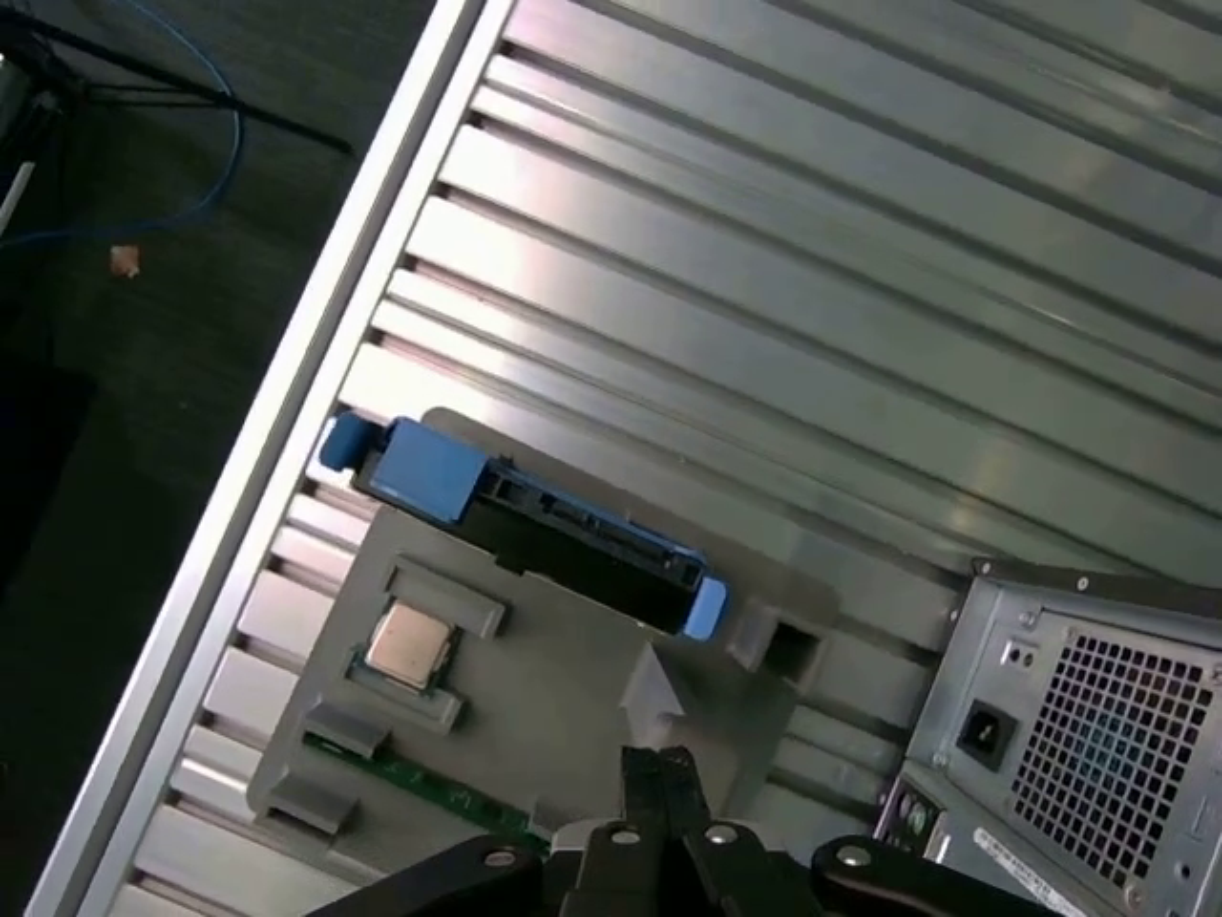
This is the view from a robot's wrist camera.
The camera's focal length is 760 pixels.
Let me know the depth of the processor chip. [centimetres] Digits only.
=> 34
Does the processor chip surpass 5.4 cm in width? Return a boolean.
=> false
